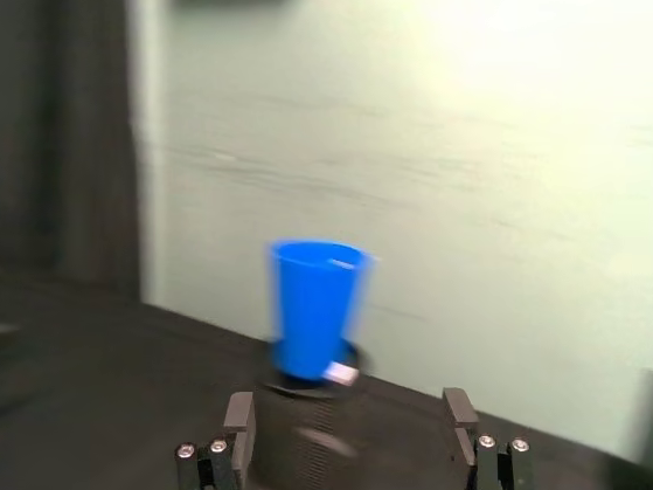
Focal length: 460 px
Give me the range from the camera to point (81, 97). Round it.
approx. 83 centimetres
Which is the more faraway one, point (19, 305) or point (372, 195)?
point (372, 195)
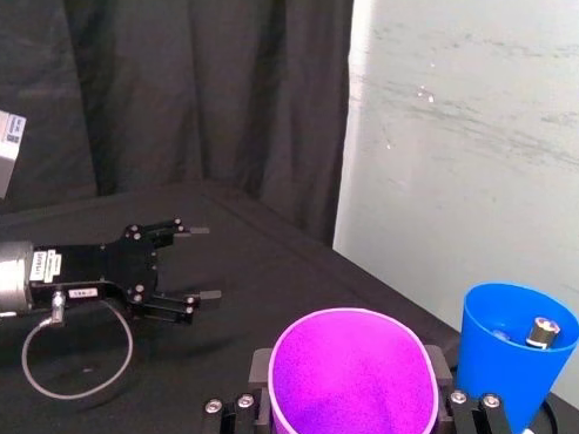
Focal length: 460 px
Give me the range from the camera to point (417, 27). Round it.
approx. 81 centimetres
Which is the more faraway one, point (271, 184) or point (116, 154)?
point (271, 184)
